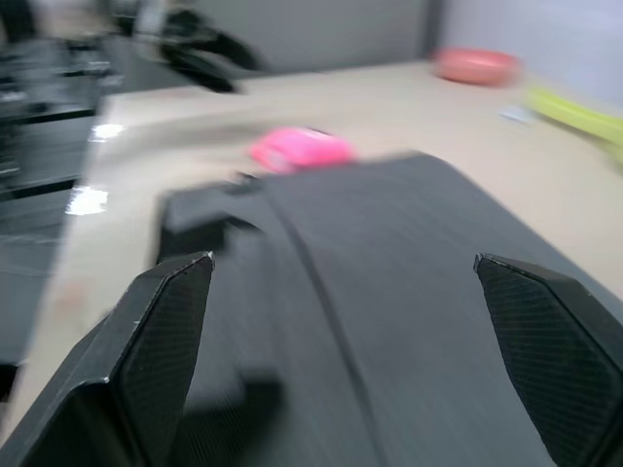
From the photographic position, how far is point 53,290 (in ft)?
0.950

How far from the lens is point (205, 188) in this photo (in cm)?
38.8

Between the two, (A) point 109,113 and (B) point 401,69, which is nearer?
(A) point 109,113

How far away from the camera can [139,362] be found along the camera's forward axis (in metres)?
0.061

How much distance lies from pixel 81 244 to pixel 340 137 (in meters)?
0.328

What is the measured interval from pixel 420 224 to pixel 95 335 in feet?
0.947

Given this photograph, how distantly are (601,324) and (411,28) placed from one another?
0.933 m

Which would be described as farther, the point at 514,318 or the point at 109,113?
the point at 109,113

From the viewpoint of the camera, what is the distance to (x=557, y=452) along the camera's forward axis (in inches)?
2.67

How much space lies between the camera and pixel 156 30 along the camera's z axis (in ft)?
1.315

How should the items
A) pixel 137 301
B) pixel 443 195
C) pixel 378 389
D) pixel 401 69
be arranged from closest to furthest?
1. pixel 137 301
2. pixel 378 389
3. pixel 443 195
4. pixel 401 69

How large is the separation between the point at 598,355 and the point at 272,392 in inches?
6.55

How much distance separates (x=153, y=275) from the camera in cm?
7.7

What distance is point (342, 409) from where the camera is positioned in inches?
7.51

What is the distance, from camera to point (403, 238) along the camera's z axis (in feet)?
1.000

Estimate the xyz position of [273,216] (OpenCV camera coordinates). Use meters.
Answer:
(-0.033, -0.012, 0.334)

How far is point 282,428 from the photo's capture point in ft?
0.600

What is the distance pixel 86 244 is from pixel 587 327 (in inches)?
14.18

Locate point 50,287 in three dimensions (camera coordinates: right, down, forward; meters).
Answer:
(-0.201, 0.045, 0.292)

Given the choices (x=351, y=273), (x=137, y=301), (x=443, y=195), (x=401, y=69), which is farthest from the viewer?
(x=401, y=69)

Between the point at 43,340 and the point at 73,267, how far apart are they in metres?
0.072

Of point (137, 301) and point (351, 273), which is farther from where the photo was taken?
point (351, 273)

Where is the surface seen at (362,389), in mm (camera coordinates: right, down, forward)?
(27, 84, 199)
